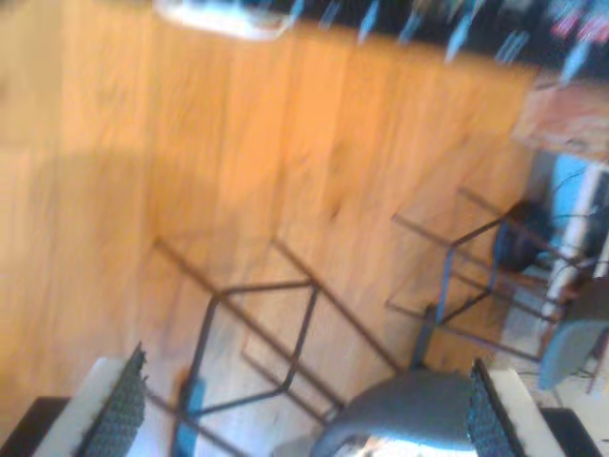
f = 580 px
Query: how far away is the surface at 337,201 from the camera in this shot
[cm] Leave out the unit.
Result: 51.3
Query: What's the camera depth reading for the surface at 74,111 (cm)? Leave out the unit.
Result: 31.7
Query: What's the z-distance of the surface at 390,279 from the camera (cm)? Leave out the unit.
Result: 64.0
